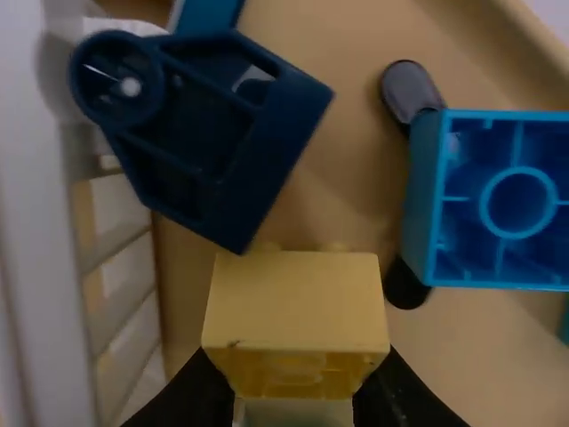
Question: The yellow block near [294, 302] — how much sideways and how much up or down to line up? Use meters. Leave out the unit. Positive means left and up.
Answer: [0.000, 0.028]

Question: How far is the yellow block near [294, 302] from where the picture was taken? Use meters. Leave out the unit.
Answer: 0.067

